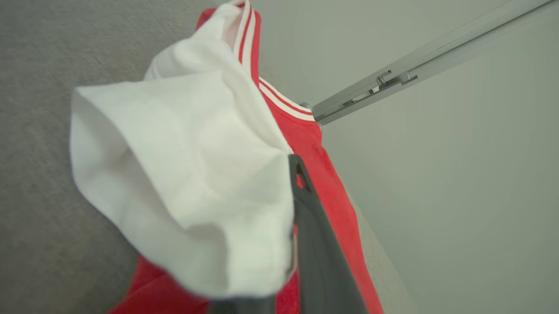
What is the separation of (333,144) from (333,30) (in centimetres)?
27.5

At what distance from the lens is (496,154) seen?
1.420 ft

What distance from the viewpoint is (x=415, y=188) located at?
0.544 m

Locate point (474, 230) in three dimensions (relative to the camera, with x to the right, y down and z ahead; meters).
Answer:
(0.510, 0.207, 0.530)

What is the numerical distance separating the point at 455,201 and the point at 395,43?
414mm

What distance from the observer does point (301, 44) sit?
1.551ft

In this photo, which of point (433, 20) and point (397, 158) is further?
point (397, 158)

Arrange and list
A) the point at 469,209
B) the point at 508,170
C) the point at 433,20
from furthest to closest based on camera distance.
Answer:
1. the point at 469,209
2. the point at 508,170
3. the point at 433,20

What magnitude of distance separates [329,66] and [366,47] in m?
0.084

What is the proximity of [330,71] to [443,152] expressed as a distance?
31.6 centimetres

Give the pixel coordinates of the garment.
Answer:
(332,182)

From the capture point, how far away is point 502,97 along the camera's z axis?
387 mm

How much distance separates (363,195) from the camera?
0.620 meters

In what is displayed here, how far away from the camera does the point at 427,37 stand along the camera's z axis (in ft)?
1.247

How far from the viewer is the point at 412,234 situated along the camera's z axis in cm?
61.6

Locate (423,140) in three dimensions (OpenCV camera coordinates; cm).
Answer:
(33.1, -2.2, 47.9)

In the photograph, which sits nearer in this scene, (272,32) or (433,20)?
(433,20)

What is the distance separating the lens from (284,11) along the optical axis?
17.70 inches
